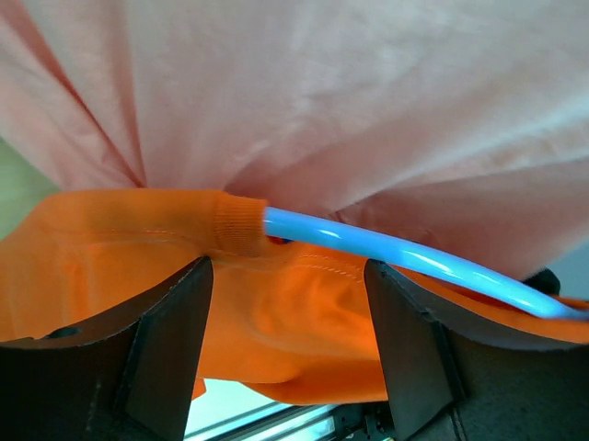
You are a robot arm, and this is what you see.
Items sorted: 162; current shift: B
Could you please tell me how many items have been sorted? 162 items.
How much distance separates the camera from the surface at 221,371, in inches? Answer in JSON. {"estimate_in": 10.2}
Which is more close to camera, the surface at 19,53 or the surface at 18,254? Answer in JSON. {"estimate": "surface at 18,254"}
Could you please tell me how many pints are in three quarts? There are six pints in three quarts.
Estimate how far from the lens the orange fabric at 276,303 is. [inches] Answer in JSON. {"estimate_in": 7.8}
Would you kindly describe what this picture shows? Two dark gripper fingers are at the bottom edge, near orange fabric and a glossy blue strip, with wrinkled pale pink material behind them.
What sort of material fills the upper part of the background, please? Pale pinkish, wrinkled material.
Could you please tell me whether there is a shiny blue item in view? Yes, there is.
